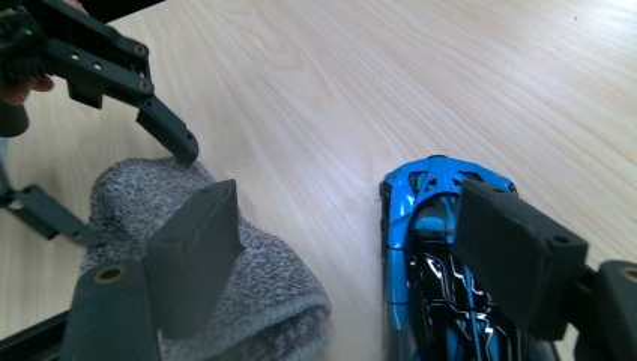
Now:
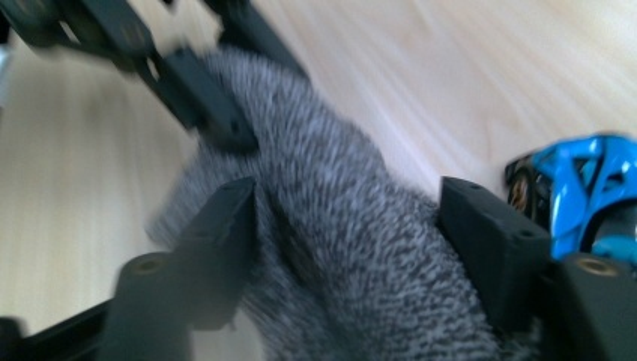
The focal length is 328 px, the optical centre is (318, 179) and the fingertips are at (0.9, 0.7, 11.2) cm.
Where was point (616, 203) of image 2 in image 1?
[430, 197]
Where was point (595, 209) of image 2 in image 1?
[418, 203]
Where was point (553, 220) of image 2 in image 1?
[392, 212]
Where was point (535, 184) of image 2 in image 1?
[388, 191]
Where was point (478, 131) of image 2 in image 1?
[364, 163]
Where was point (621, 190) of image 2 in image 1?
[433, 189]
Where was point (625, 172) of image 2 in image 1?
[438, 178]
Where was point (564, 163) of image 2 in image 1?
[403, 176]
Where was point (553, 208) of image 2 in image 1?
[391, 205]
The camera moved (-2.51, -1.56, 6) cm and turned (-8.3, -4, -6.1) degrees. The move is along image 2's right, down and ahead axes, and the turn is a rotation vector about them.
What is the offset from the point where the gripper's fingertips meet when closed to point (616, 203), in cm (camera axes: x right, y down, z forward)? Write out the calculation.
In image 1: (430, 197)
Lens distortion: small
Corrected for the turn = (430, 197) rotated by (8.3, 4, 6.1) degrees = (456, 163)
Disparity in x = 456 − 616 = -160 px
Pixels from centre = 456 − 318 = 138 px
Depth = (focal length × move right − pixels from centre × move ahead) ÷ disparity = (328 × (-2.51) − 138 × 6) ÷ (-160) = (-823.28 − 828) ÷ (-160) = -1651.28 ÷ (-160) = 10.3 cm
Right of the camera = (x − centre x) × depth ÷ focal length = (616 − 318) × 10.3 ÷ 328 = 9.4 cm
Down from the camera = (y − centre y) × depth ÷ focal length = (203 − 179) × 10.3 ÷ 328 = 0.8 cm
From the fingertips = (right, down, depth) − fingertips = (9.4, 0.8, 10.3) − (0.9, 0.7, 11.2) = (8.5, 0.1, -0.9) cm
Between the fingers? no
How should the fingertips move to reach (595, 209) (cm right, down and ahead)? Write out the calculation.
In image 1: (418, 203)
Lens distortion: small
Corrected for the turn = (418, 203) rotated by (8.3, 4, 6.1) degrees = (443, 167)
Disparity in x = 443 − 595 = -152 px
Pixels from centre = 443 − 318 = 125 px
Depth = (focal length × move right − pixels from centre × move ahead) ÷ disparity = (328 × (-2.51) − 125 × 6) ÷ (-152) = (-823.28 − 750) ÷ (-152) = -1573.28 ÷ (-152) = 10.4 cm
Right of the camera = (x − centre x) × depth ÷ focal length = (595 − 318) × 10.4 ÷ 328 = 8.8 cm
Down from the camera = (y − centre y) × depth ÷ focal length = (209 − 179) × 10.4 ÷ 328 = 1.0 cm
From the fingertips = (right, down, depth) − fingertips = (8.8, 1.0, 10.4) − (0.9, 0.7, 11.2) = (7.9, 0.3, -0.8) cm
Between the fingers? no
